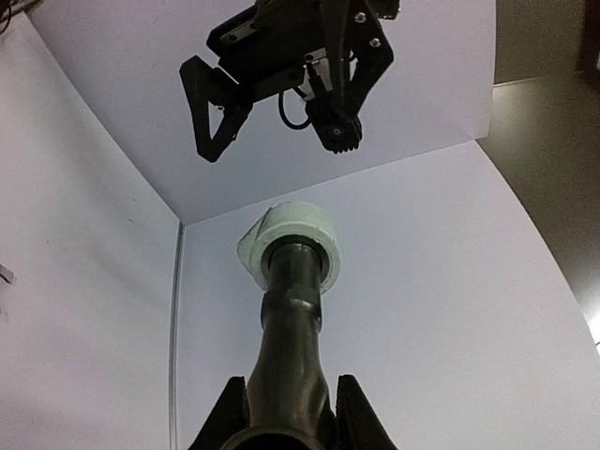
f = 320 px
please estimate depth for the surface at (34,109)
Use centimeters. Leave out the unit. 42.8
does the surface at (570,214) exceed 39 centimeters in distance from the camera yes
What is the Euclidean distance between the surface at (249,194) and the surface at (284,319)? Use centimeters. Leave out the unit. 84.6
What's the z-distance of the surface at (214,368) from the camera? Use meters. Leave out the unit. 0.661
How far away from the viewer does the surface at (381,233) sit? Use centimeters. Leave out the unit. 76.7
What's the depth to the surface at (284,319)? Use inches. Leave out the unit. 3.5
